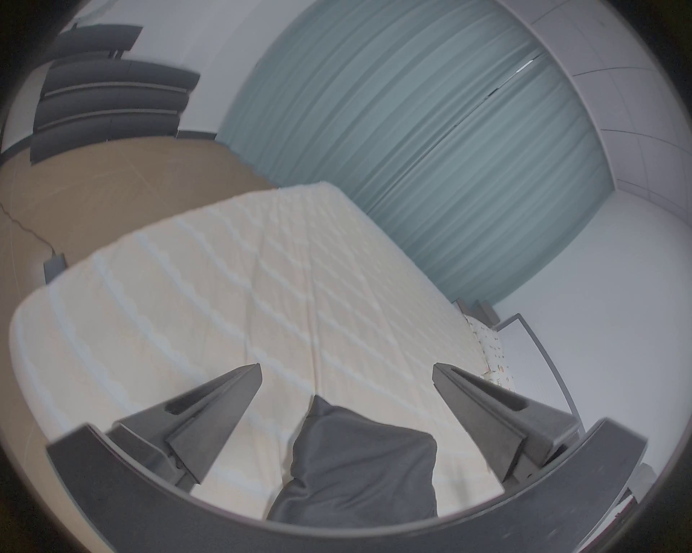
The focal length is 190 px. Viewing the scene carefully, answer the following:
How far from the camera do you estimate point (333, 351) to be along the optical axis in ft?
1.063

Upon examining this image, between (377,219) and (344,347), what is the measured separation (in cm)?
138.4

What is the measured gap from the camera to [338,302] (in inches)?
16.78

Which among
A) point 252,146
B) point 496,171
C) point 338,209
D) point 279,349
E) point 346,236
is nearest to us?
point 279,349

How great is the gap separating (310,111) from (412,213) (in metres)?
1.189

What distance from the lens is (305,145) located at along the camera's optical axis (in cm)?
133.7

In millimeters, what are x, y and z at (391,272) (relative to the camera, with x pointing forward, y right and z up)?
(825, 213, 19)

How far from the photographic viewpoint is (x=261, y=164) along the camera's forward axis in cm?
147.6

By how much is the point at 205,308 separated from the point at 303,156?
1.588 meters

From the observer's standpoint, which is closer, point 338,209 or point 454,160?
point 338,209

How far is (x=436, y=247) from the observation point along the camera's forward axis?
5.147ft

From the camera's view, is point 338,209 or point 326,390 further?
point 338,209

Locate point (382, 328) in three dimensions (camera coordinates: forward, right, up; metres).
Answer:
(0.475, 0.101, -0.136)

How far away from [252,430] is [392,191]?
5.224ft

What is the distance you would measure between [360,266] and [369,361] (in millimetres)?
333

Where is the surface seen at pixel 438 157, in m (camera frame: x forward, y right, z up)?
(1.198, 0.731, 0.917)

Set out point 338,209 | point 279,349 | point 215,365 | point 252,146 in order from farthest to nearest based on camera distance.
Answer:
point 252,146
point 338,209
point 279,349
point 215,365

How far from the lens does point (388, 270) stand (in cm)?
80.9

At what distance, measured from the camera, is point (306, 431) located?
18.5 cm

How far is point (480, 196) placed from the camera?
1261mm

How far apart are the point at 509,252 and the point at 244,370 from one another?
214.8 cm

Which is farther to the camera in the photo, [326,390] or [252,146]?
[252,146]

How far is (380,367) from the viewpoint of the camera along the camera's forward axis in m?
0.378
